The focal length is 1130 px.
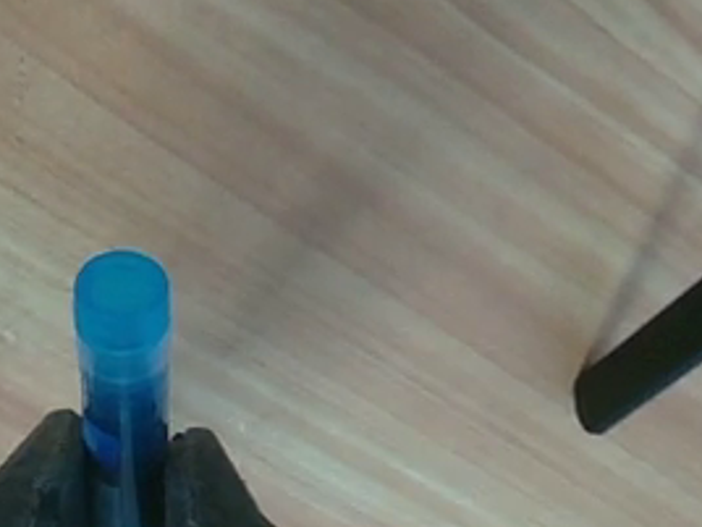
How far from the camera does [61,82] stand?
0.14 meters

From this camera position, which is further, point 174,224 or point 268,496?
point 268,496

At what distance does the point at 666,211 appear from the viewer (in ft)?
0.57

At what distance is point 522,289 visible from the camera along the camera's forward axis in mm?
174

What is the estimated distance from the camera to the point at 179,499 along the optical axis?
0.356 ft

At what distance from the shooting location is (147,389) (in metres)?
0.12

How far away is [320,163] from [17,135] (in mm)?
41

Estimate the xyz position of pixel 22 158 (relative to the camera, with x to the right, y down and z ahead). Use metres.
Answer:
(-0.042, -0.013, 0.140)

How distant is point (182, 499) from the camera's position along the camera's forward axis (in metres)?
0.11

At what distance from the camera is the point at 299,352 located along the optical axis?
0.17 metres

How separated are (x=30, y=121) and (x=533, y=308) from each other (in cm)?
8.1

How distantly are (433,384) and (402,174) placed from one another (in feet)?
0.12

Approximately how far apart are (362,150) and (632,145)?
0.130 feet

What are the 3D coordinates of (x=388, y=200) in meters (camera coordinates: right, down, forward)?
(0.005, -0.009, 0.160)

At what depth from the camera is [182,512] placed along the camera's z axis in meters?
0.10

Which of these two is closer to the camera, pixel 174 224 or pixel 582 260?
pixel 174 224

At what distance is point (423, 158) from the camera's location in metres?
0.16

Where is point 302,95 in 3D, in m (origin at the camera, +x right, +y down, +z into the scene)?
(-0.007, -0.022, 0.148)

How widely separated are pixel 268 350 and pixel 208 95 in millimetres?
41

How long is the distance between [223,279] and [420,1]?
0.149 feet
